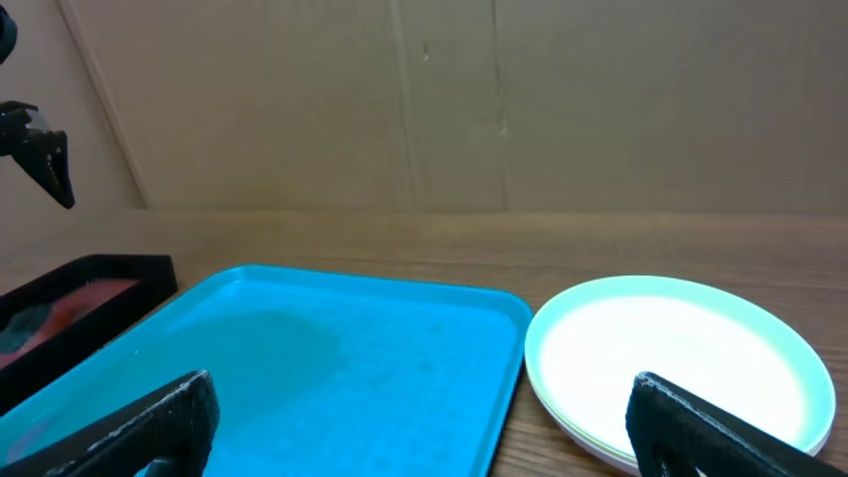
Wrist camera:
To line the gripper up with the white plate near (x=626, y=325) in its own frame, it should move 0.17 m to the right and 0.14 m down.
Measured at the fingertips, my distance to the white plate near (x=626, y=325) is 0.32 m.
